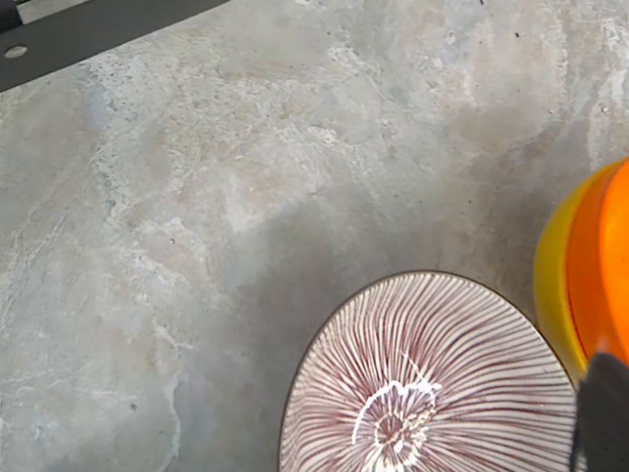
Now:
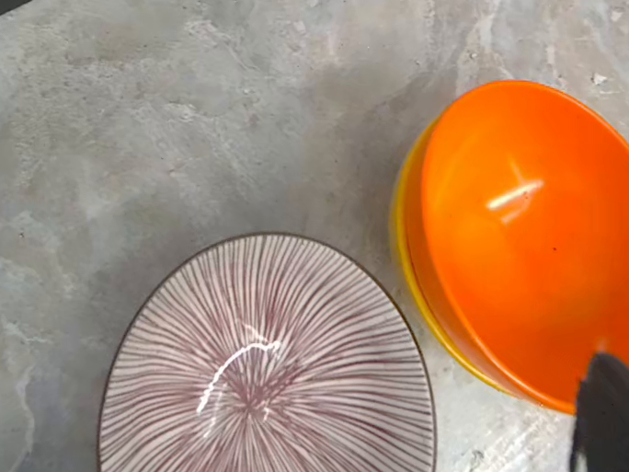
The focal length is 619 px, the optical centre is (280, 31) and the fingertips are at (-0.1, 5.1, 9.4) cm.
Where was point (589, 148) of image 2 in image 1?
out of view
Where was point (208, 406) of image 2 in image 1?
[356, 433]
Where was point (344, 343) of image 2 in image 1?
[490, 387]
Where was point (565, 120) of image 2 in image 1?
out of view
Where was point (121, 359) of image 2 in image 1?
[297, 380]
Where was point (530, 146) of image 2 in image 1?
out of view
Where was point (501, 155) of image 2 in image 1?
out of view
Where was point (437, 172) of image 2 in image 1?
[601, 229]
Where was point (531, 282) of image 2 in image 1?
out of view
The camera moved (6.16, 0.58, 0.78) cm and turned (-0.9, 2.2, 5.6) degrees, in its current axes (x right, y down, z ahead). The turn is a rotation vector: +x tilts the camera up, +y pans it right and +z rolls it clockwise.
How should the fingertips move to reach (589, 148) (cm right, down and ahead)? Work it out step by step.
In image 1: out of view, so can't triangulate
Depth by eye ≈ 26.1 cm
Right of the camera ≈ 13.1 cm
Down from the camera ≈ 4.6 cm
Offset = (right, down, depth) - fingertips = (13.1, 4.6, 26.1) - (-0.1, 5.1, 9.4) = (13.2, -0.5, 16.7) cm
If I closed now, would that point be between the fingertips? no
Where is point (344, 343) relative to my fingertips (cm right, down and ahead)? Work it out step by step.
In image 1: (490, 387)
Lens distortion: small
Corrected for the turn = (490, 387) rotated by (0.9, -2.2, -5.6) degrees = (495, 349)
Parallax in x = 495 - 344 = 151 px
Pixels from centre = 495 - 280 = 215 px
Depth = (focal length × move right - pixels from centre × move ahead) / parallax = (619 × 6.16 - 215 × 0.78) / 151 = (3813.04 - 167.7) / 151 = 3645.34 / 151 = 24.1 cm
Right of the camera ≈ 2.5 cm
Down from the camera ≈ 11.3 cm
Offset = (right, down, depth) - fingertips = (2.5, 11.3, 24.1) - (-0.1, 5.1, 9.4) = (2.6, 6.2, 14.7) cm
If I closed now, would that point be between the fingertips? no
